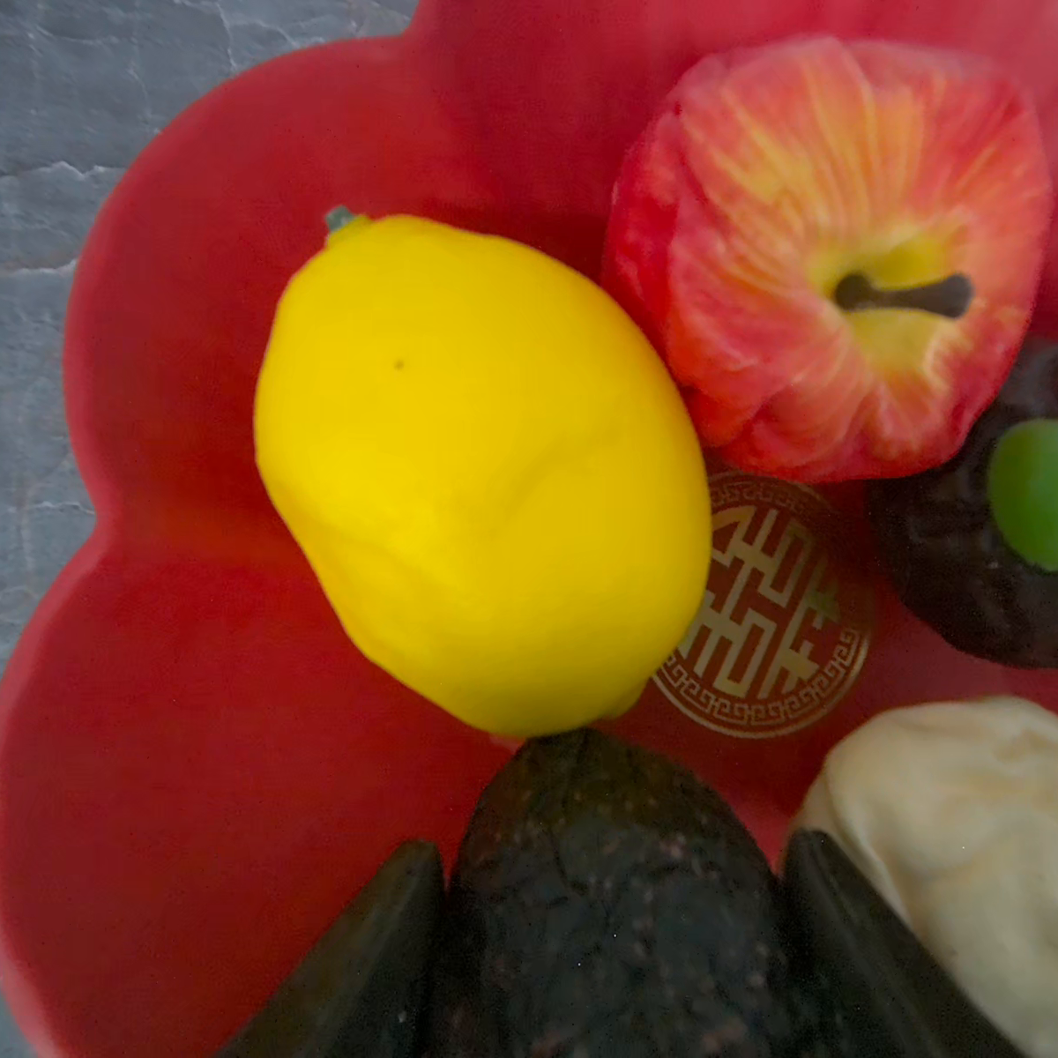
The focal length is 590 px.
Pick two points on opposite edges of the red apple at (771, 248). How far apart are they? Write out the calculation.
Actual size ≈ 6.5 cm
Edges: (610, 221), (1034, 294)
Apparent size = √((1034 − 610)² + (294 − 221)²) = 430 px
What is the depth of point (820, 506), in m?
0.146
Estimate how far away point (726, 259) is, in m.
0.081
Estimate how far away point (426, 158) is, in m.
0.108
